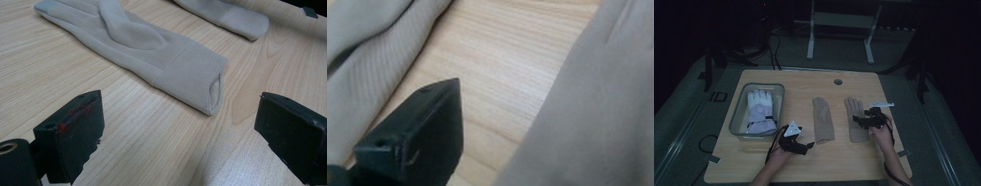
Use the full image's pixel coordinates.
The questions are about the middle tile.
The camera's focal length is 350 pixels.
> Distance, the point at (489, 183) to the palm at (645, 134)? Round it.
0.07 metres.
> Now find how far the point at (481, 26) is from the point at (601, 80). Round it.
0.08 metres.
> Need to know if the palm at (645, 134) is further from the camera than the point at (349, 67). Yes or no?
No.
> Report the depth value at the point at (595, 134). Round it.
0.14 metres.
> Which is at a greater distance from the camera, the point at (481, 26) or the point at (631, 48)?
The point at (481, 26).
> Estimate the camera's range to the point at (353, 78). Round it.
0.20 metres.
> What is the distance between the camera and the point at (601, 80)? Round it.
0.15 metres.
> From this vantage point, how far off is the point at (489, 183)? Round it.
0.15 metres.
